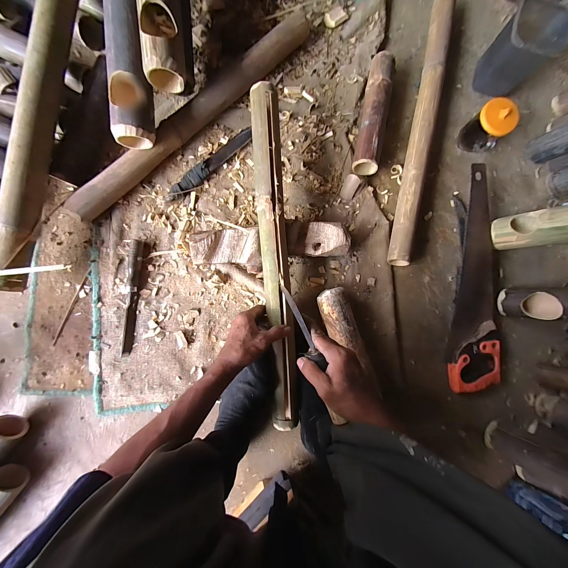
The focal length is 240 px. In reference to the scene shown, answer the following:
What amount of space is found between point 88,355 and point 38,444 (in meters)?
0.195

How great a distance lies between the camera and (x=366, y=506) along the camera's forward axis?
213mm

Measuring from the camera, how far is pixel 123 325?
515mm

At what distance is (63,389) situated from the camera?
0.494 m

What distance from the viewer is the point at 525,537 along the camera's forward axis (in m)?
0.147

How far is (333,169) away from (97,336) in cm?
63.3

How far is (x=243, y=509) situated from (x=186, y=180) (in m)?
0.697

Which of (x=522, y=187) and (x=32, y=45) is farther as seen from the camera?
(x=522, y=187)

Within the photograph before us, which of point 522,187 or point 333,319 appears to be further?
point 522,187

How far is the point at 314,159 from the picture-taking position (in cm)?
56.4

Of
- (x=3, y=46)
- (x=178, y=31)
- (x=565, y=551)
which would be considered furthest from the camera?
(x=3, y=46)

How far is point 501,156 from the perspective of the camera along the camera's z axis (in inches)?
23.38

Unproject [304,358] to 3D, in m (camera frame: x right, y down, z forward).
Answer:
(0.032, 0.117, 0.383)

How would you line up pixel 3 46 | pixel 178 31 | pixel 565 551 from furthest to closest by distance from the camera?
pixel 3 46
pixel 178 31
pixel 565 551

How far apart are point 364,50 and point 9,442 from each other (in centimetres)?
110.8

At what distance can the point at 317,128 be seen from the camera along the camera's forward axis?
570mm

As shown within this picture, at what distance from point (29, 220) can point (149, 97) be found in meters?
0.315

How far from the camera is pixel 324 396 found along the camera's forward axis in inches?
13.39

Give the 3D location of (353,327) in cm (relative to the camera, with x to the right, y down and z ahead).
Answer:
(14.3, 8.8, 49.8)

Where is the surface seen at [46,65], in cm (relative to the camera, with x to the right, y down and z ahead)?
(-42.6, -39.2, 43.4)

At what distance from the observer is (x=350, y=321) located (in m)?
0.499

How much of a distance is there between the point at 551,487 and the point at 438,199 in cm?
62.6

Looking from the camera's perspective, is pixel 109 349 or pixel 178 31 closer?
pixel 178 31
